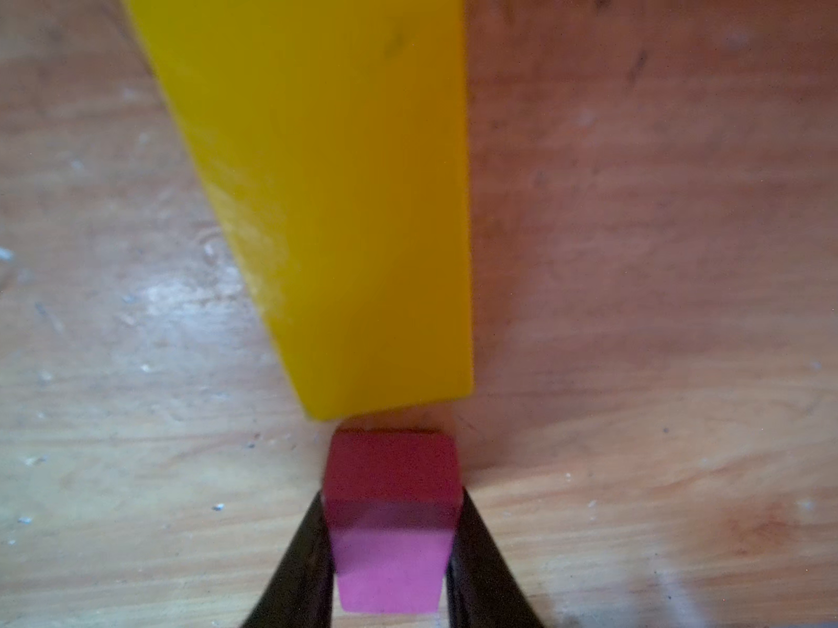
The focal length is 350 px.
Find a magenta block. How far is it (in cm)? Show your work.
Pixel: (390, 485)
Endpoints: (327, 522), (456, 522)
Apparent size = 456 − 327 = 129 px
Actual size ≈ 2.9 cm
Distance from the camera = focal length × actual size / apparent size = 350 × 2.9 / 129 = 7.9 cm
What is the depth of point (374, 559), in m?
0.084
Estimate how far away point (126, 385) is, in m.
0.072
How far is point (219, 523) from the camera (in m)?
0.103
